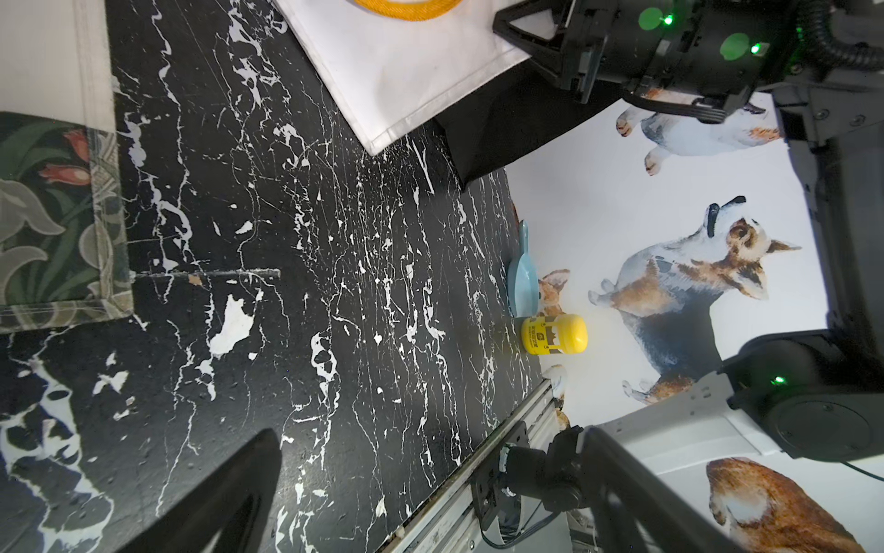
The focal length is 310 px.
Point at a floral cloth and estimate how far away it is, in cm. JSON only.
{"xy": [66, 285], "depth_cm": 15.9}
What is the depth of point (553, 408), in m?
0.727
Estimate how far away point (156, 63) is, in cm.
22.0
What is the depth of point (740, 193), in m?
0.551
